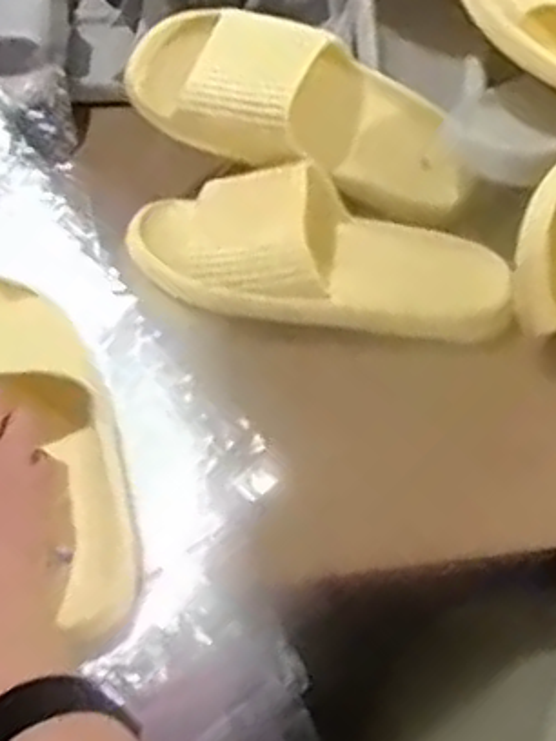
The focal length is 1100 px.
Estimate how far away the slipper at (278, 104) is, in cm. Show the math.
Edge pixels: (127, 61), (470, 182)
Real size parallel to the image plane ≈ 25.2 cm
Size in pixels = √((470 − 127)² + (182 − 61)²) = 364 px
Distance from the camera = focal length × real size ÷ size in pixels = 1100 × 25.2 ÷ 364 = 76.2 cm
